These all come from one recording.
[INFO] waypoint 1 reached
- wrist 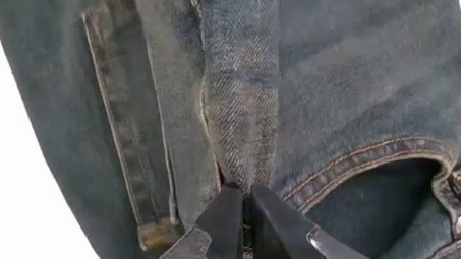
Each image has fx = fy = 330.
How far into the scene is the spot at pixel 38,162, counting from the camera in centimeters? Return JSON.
{"value_cm": 20.1}

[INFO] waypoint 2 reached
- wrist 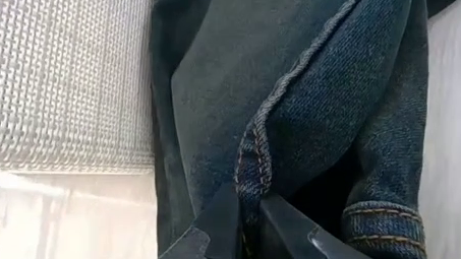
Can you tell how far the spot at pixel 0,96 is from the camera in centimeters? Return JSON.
{"value_cm": 14.5}

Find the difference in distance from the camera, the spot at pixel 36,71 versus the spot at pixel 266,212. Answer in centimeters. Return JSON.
{"value_cm": 8.0}

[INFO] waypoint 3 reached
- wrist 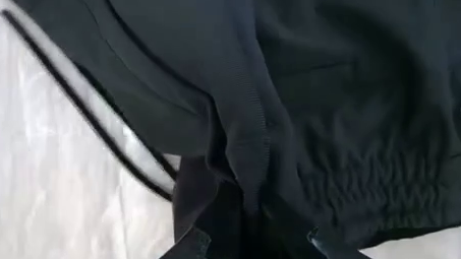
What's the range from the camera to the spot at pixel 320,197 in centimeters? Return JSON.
{"value_cm": 18.6}

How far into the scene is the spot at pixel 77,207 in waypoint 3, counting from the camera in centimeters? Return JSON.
{"value_cm": 21.8}

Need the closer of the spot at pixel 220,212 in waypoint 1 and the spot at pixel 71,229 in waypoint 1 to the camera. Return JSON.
{"value": "spot at pixel 220,212 in waypoint 1"}

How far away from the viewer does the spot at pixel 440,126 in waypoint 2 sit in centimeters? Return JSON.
{"value_cm": 22.7}

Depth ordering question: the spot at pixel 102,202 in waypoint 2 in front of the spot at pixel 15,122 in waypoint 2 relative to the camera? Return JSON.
{"value": false}

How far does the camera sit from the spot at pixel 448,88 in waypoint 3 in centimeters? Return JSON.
{"value_cm": 19.1}

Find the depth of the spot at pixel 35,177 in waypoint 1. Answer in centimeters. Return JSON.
{"value_cm": 20.1}

